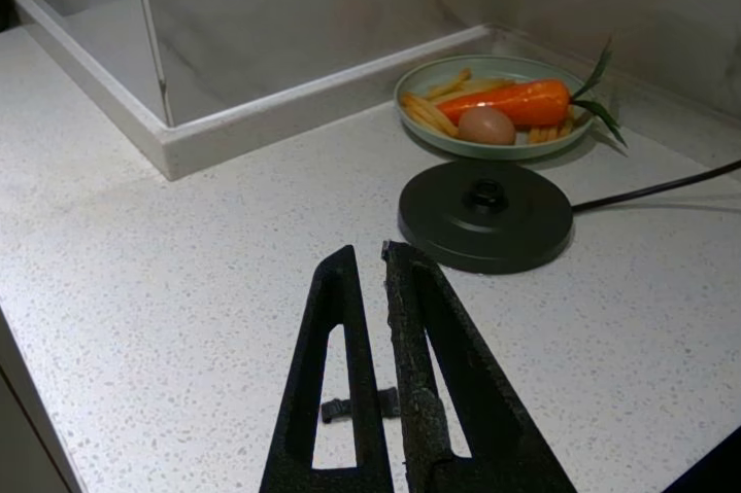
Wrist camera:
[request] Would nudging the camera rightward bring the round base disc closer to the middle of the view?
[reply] yes
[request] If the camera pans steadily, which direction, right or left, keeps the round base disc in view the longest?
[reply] right
